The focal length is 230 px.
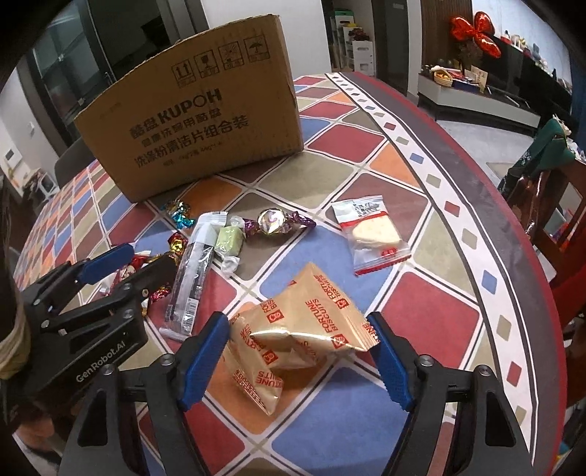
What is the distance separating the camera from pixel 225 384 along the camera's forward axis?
118 millimetres

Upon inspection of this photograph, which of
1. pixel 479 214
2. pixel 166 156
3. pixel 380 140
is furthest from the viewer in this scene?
pixel 380 140

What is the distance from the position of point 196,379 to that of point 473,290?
0.560 feet

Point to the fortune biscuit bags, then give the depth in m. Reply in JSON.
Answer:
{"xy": [293, 336], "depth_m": 0.090}

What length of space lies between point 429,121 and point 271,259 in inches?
11.04

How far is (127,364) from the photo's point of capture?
12.9 cm

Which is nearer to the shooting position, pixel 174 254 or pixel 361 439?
pixel 361 439

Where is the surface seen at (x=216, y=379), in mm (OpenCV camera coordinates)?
(-50, 80, 120)

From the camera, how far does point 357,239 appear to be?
0.149 metres

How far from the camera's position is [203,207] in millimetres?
205

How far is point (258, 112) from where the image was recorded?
17.4 centimetres

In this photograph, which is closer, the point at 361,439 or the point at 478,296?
the point at 361,439

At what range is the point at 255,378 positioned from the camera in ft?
0.312

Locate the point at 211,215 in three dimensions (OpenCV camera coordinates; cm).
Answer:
(-7.3, -3.2, 18.2)

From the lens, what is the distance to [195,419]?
0.105m

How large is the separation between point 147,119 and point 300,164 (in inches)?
6.43

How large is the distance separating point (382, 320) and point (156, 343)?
0.515ft

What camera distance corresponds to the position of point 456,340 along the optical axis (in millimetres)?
107
